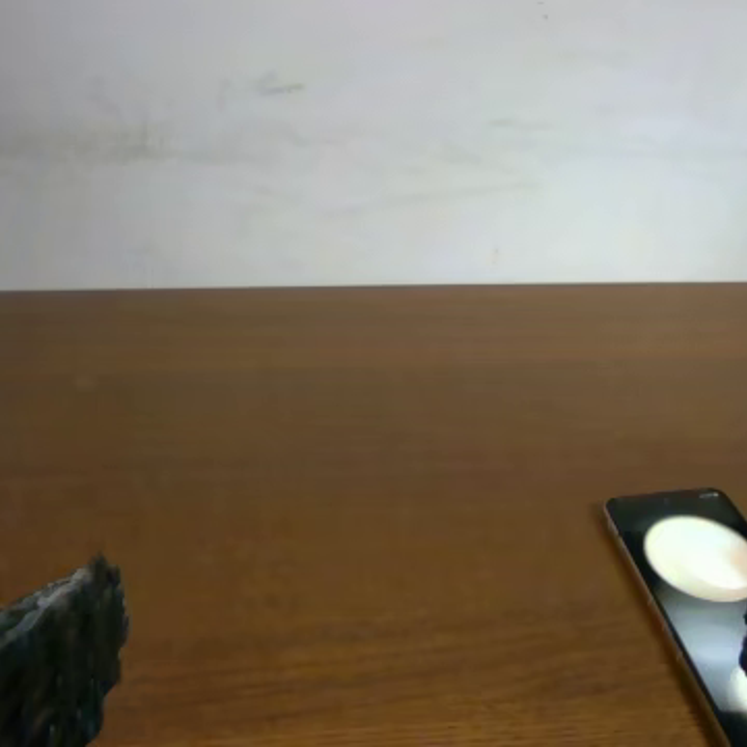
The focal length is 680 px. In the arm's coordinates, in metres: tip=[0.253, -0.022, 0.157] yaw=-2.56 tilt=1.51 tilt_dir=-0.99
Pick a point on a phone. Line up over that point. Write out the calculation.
Phone: at (704, 561)
Going straight down, the gripper lands: below the picture
Gap right in the picture ≈ 0.129 m
Gap up in the picture ≈ 0.173 m
Picture right, in the arm's axes = (cos(yaw), sin(yaw)) = (cos(-2.56), sin(-2.56)) = (-0.836, -0.549)
Picture up, in the arm's axes = (-sin(yaw), cos(yaw)) = (0.549, -0.836)
Move = gap right · picture right + gap up · picture up = 0.129 · (-0.836, -0.549) + 0.173 · (0.549, -0.836) = (-0.013, -0.215) m
New position = tip + move = (0.253, -0.022) + (-0.013, -0.215) = (0.240, -0.237) m
Distance to move = √((-0.013)² + (-0.215)²) = 0.215 m
Lined up before the move (within 0.02 m)? 0.215 ≥ 0.02, so no
